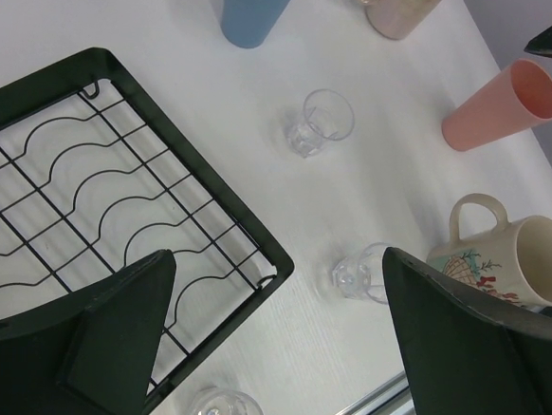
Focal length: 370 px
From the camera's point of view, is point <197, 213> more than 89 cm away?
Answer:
no
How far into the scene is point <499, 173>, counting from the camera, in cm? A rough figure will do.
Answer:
It's roughly 59 cm from the lens.
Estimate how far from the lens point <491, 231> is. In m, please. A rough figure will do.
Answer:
Roughly 0.40 m.
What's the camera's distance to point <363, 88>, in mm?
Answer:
That's 537 mm.
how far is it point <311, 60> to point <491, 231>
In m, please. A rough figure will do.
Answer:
Close to 0.32 m.
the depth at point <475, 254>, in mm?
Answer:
I'd say 408 mm.
